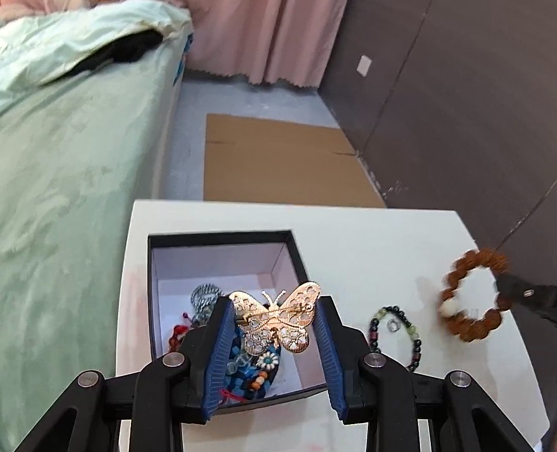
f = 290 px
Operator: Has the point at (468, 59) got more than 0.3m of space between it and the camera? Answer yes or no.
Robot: yes
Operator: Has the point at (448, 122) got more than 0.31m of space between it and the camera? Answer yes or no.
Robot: yes
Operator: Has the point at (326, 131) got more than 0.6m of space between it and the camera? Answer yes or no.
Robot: yes
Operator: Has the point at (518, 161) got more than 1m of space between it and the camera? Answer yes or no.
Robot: no
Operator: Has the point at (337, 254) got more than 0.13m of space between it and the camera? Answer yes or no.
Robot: yes
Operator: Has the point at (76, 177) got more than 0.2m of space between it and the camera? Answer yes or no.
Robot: yes
